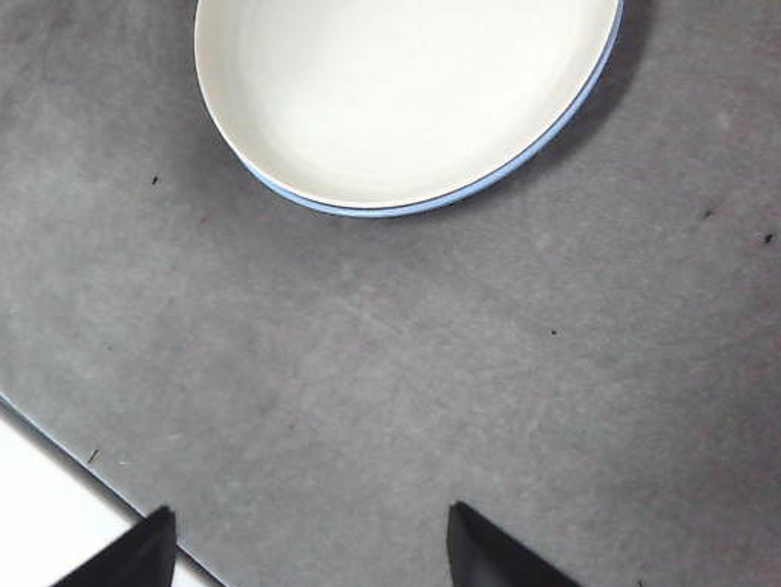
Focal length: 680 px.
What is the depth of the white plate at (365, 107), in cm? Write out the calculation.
Real span ≈ 17.6 cm
Edges: (208, 107), (576, 107)
Span in pixels = 576 - 208 = 368 px
Depth = focal length * real span / span in pixels = 680 * 17.6 / 368 = 32.5 cm
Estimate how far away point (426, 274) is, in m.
0.324
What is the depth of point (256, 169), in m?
0.336
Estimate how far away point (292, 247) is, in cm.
35.4
